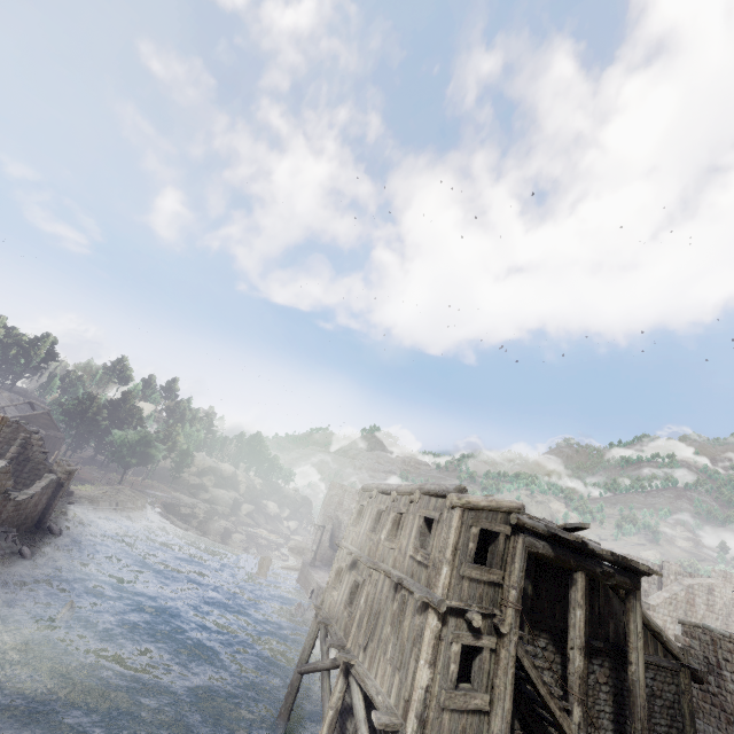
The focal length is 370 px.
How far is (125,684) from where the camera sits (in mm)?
15367

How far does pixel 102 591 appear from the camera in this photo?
24.0 meters

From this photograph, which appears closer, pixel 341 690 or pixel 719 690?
pixel 341 690

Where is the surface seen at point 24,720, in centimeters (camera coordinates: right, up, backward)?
(-1108, -1145, -1188)

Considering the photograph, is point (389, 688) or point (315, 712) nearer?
point (389, 688)

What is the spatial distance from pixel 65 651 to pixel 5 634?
2.51 meters

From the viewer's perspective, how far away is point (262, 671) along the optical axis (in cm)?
1998

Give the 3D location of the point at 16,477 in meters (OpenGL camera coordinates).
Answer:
(-27.33, -8.63, -28.62)

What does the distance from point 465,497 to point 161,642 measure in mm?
20169

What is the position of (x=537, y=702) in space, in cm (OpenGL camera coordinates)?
(497, -978, -1070)

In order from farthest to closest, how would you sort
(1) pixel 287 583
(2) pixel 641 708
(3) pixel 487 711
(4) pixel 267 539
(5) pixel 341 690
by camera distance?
1. (4) pixel 267 539
2. (1) pixel 287 583
3. (5) pixel 341 690
4. (2) pixel 641 708
5. (3) pixel 487 711

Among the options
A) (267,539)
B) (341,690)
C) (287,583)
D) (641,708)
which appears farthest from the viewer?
(267,539)

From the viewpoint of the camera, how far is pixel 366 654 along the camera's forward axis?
11414 mm

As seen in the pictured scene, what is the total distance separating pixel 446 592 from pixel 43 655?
17.9m

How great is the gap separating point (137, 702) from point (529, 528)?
16.8m

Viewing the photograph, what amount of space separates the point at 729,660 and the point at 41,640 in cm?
3204

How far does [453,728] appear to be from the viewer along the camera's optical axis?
8734 millimetres

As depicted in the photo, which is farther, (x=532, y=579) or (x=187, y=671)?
(x=187, y=671)

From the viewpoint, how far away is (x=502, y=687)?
9.22 metres

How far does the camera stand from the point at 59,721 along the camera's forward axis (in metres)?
12.3

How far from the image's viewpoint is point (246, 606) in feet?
98.2

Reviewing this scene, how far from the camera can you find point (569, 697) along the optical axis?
32.3 feet

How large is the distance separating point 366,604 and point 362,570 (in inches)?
65.8
